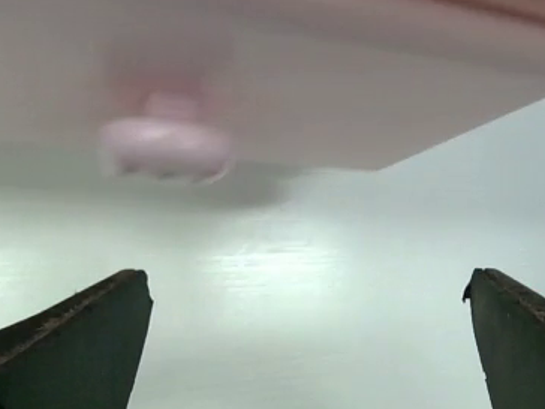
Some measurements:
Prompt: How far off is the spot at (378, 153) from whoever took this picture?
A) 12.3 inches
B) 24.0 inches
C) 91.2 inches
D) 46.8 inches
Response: A

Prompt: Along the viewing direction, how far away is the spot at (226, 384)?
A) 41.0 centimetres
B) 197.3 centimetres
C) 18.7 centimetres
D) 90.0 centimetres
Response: A

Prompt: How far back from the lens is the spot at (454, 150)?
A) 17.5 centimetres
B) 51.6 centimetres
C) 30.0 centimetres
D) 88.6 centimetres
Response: B

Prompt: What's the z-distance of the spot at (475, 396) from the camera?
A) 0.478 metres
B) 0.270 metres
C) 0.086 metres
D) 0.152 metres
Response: A

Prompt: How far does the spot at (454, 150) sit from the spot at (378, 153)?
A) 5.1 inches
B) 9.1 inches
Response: B

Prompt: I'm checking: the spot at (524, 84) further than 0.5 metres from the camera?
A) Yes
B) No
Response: B

